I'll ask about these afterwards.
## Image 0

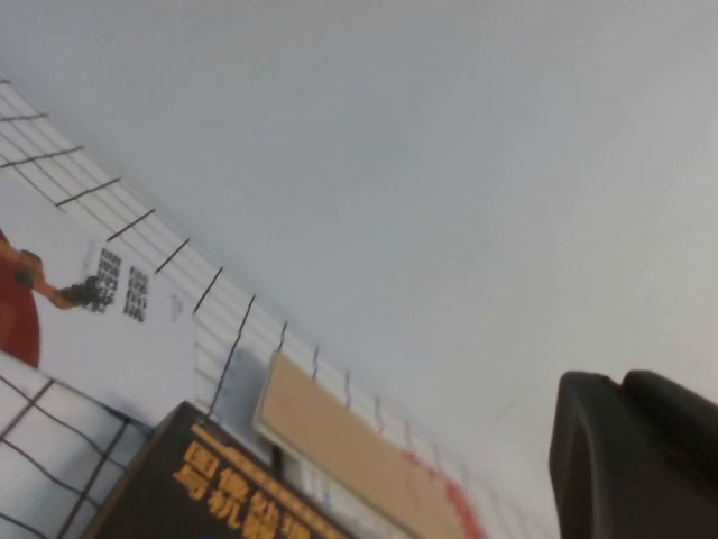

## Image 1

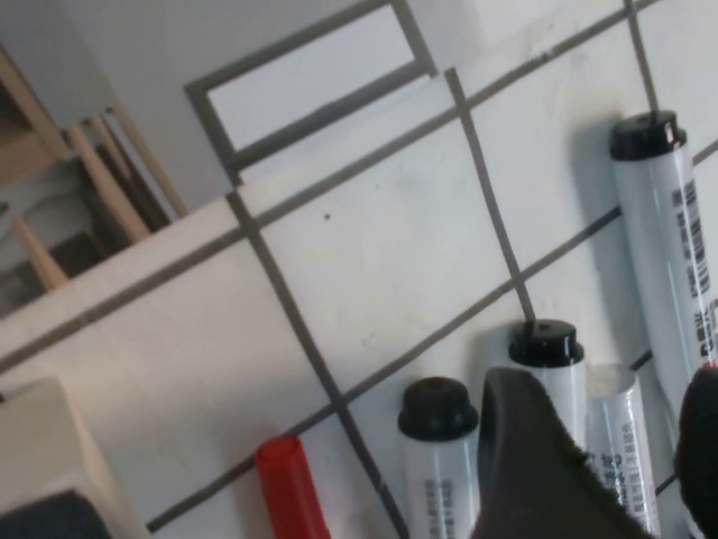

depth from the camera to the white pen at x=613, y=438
Approx. 13.9 centimetres

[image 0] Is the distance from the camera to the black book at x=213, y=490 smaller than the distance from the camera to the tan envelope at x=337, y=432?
Yes

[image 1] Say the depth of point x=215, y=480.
Approx. 11.5 centimetres

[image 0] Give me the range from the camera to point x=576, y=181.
Approx. 69.3 centimetres

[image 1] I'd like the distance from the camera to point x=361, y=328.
Approx. 12.0 centimetres

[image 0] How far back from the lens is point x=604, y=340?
Approx. 76.4 centimetres

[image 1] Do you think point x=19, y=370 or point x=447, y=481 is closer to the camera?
Point x=19, y=370

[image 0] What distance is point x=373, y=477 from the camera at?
Approx. 53.7 centimetres

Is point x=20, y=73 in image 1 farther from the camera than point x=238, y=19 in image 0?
No

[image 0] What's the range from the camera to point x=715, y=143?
Approx. 67.6 centimetres

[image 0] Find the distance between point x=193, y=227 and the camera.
Approx. 72.5 centimetres

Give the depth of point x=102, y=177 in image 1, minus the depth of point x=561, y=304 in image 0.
-65.2 centimetres

